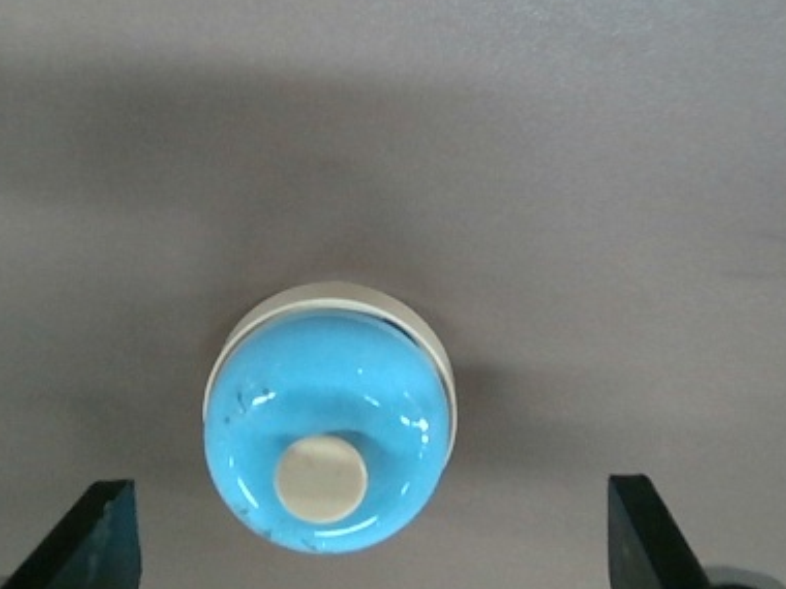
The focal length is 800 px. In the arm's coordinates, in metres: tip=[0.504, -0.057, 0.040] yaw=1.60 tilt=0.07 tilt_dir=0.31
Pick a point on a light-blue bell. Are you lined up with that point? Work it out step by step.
Light-blue bell: pixel (329, 399)
Spot straight below the gripper: (373, 471)
Offset right in the picture ~ -0.010 m
Offset up in the picture ~ 0.014 m
Picture right, in the arm's axes = (cos(yaw), sin(yaw)) = (cos(1.60), sin(1.60)) = (-0.029, 1.000)
Picture up, in the arm's axes = (-sin(yaw), cos(yaw)) = (-1.000, -0.029)
Move = offset right * picture right + offset up * picture up = -0.010 * (-0.029, 1.000) + 0.014 * (-1.000, -0.029) = (-0.014, -0.010) m
Target = tip + move = (0.504, -0.057) + (-0.014, -0.010) = (0.490, -0.067) m
Distance to move = sqrt((-0.014)**2 + (-0.010)**2) = 0.017 m
Lined up (within 0.02 m)? 0.017 < 0.02, so yes
